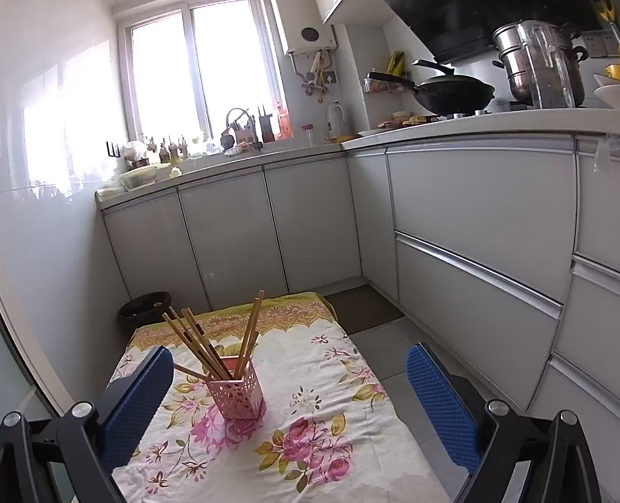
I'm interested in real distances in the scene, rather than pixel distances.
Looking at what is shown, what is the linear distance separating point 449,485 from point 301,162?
1346mm

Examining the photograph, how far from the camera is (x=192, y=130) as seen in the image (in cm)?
173.0

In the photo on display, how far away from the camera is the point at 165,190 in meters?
1.184

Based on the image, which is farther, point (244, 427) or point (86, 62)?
point (86, 62)

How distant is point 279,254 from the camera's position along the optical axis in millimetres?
1404

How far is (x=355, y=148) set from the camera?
122.0 centimetres

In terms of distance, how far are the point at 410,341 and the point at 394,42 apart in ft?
5.562

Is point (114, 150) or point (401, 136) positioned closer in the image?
point (401, 136)

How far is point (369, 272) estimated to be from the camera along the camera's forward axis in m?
1.456

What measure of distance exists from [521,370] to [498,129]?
0.563 metres

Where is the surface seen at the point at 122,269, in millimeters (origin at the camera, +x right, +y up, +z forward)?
(-912, -80, 1207)

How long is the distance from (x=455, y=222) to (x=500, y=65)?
1.801ft

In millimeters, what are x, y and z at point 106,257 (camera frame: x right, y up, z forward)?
(-919, -16, 1086)

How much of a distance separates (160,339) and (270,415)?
0.465 metres

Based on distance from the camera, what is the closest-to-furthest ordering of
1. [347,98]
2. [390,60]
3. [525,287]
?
[525,287] → [390,60] → [347,98]

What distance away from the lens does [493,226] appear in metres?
0.592

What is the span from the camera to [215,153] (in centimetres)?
173.7

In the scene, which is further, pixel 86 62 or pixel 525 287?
pixel 86 62

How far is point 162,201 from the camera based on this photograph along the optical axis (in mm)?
1191

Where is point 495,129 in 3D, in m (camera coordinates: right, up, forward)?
(0.392, 0.260, 0.482)

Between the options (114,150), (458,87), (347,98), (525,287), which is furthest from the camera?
(347,98)

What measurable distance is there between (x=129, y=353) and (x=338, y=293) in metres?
1.112

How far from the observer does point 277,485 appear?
1.036ft
